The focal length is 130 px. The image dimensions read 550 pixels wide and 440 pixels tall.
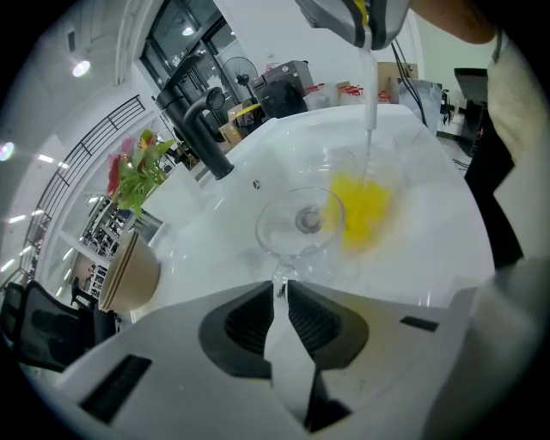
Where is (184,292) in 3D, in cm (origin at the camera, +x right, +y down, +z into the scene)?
(-9.4, 7.6, 10.4)

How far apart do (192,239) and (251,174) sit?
127mm

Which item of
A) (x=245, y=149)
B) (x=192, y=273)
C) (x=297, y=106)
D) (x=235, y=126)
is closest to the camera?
(x=192, y=273)

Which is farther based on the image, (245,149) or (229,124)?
(229,124)

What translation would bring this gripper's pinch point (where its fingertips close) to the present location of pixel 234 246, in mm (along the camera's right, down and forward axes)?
(-50, -26, 10)

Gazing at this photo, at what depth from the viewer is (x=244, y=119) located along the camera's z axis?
167.6cm

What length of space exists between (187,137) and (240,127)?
2.26 m

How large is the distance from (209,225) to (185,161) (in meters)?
4.38

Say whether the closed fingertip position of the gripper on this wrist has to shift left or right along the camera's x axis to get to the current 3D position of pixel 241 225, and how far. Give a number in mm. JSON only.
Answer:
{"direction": "left", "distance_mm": 47}

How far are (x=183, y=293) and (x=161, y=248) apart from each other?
4.51 inches

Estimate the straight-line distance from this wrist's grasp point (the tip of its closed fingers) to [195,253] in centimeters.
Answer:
10.6

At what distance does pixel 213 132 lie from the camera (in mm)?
3136

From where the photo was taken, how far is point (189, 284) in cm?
10.9

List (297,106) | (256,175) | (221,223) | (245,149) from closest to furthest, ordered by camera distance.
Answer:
1. (221,223)
2. (256,175)
3. (245,149)
4. (297,106)

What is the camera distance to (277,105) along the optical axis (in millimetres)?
1298

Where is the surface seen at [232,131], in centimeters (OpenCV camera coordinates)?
(-86.8, -166.0, 215.8)

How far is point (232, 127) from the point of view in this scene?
205.5 cm

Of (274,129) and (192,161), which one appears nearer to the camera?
(274,129)

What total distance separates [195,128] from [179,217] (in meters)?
0.14

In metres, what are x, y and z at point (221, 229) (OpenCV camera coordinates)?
(-0.065, 0.014, 0.142)

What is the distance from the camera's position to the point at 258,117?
5.484 ft

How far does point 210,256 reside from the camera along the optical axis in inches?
4.83

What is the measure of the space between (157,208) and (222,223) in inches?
3.73

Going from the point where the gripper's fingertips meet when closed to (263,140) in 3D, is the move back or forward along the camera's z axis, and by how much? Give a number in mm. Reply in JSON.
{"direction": "forward", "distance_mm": 168}

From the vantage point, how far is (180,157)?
10.122 feet

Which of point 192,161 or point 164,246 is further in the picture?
point 192,161

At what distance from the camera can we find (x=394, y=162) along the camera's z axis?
0.11m
